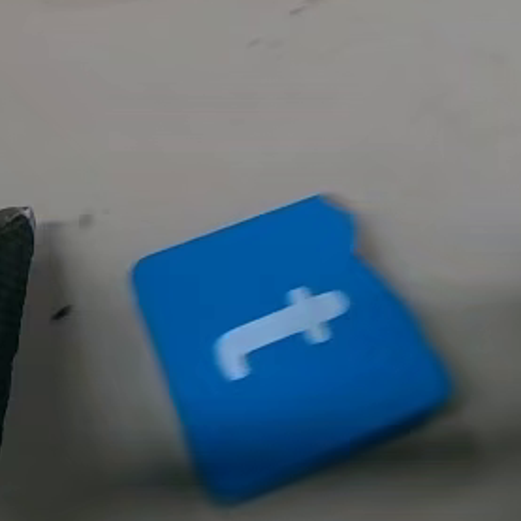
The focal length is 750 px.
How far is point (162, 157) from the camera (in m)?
0.11
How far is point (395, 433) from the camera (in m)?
0.08
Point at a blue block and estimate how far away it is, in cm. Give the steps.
Position in the image: (294, 356)
Opposite edges: (237, 224), (337, 457)
Size in pixels = √((337 - 237)² + (457 - 224)²) = 254 px
Real size ≈ 3.0 cm
Distance from the camera = focal length · real size / size in pixels = 750 · 3.0 / 254 = 8.9 cm
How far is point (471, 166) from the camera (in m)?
0.11
